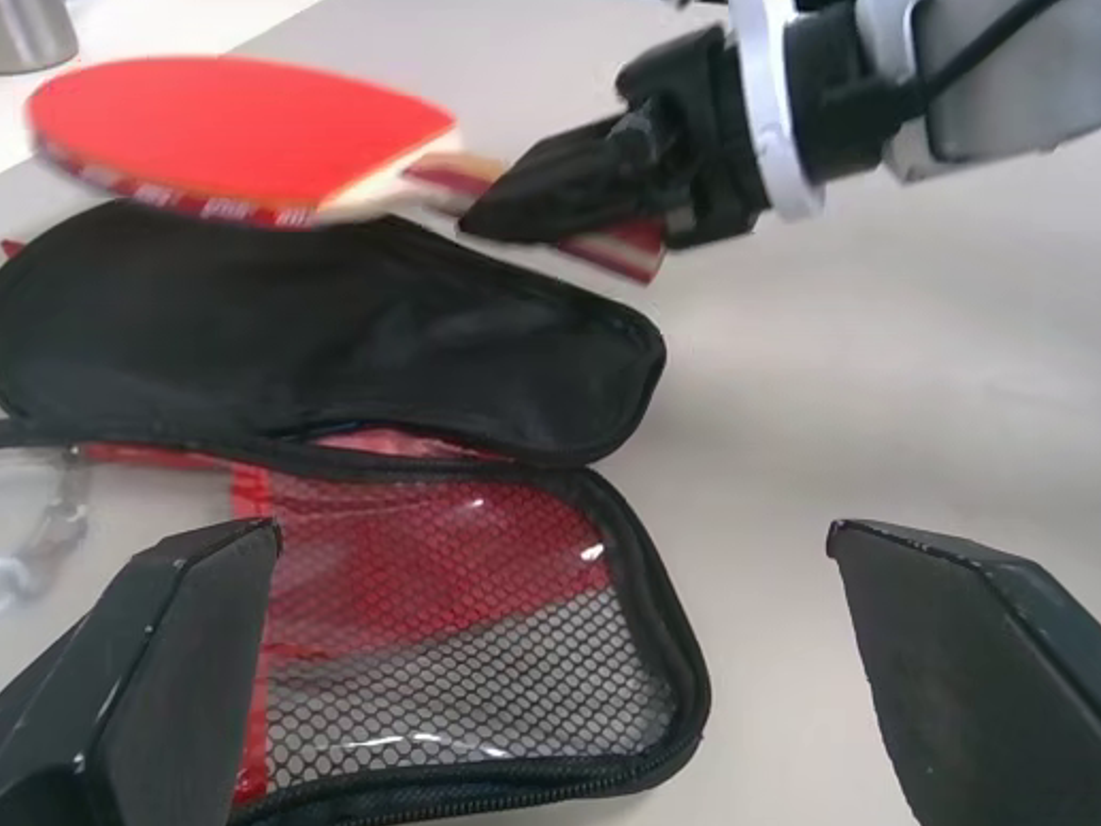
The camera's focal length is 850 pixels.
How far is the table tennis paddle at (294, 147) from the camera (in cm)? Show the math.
Physical size ~ 16.2 cm
Edges: (28, 106), (493, 179)
Size in the image = sqrt((493 - 28)**2 + (179 - 106)**2) = 471 px
Distance from the camera = focal length * physical size / size in the image = 850 * 16.2 / 471 = 29.2 cm
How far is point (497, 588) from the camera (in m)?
0.235
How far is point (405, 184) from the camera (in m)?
0.291
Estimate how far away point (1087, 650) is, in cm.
6.7
